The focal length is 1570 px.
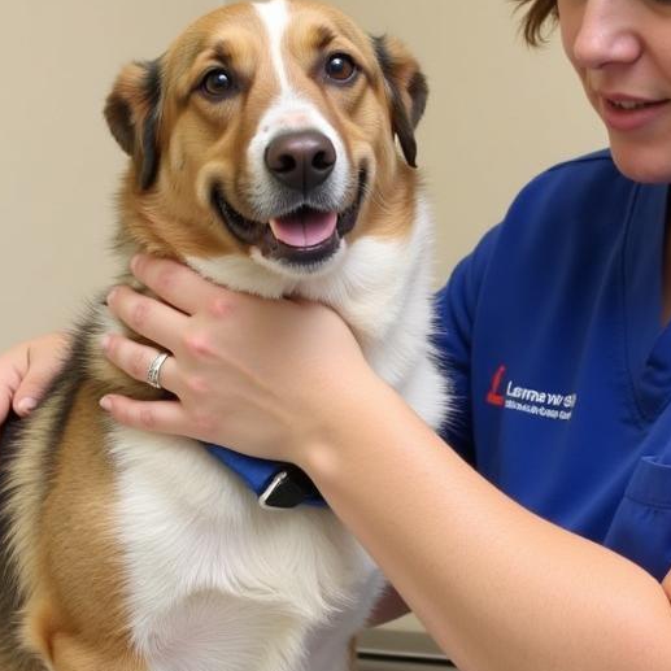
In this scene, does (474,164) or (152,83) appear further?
(474,164)

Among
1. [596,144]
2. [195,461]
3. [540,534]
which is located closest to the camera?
[540,534]

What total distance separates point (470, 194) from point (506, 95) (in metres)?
0.15

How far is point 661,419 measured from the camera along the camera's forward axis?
3.77ft

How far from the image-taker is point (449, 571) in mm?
971

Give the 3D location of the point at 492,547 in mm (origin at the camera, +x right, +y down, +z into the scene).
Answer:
(98, 132, 970)

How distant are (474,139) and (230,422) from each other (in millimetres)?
1085

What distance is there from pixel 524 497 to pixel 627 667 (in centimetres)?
36

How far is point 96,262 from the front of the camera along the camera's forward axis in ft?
7.61

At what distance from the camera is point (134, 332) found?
1290 millimetres

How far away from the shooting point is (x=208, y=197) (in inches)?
48.6

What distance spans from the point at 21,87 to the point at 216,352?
45.8 inches

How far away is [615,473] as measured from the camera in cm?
118

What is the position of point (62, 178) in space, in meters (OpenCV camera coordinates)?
(-0.39, -0.22, 2.27)

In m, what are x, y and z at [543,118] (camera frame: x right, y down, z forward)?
(0.27, -0.28, 2.05)

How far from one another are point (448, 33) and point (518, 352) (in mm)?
929

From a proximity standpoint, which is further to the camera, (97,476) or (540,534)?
(97,476)

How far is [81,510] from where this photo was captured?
1.18m

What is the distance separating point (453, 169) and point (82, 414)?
1026mm

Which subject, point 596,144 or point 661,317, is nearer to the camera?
point 661,317

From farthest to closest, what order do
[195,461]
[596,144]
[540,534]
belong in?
[596,144], [195,461], [540,534]

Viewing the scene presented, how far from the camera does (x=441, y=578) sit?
97cm

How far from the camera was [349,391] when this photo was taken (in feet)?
3.56
